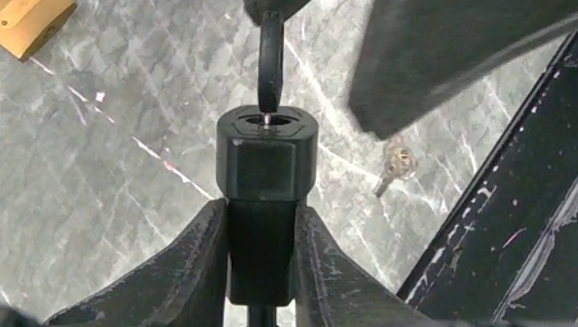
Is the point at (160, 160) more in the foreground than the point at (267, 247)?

no

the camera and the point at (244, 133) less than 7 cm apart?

no

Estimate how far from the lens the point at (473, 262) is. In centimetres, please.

41 cm

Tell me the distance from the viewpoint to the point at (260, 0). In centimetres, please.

16 cm

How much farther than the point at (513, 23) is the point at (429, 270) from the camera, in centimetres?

31 cm

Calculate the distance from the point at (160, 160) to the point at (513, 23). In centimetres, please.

32 cm

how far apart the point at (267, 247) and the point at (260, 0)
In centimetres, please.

8 cm

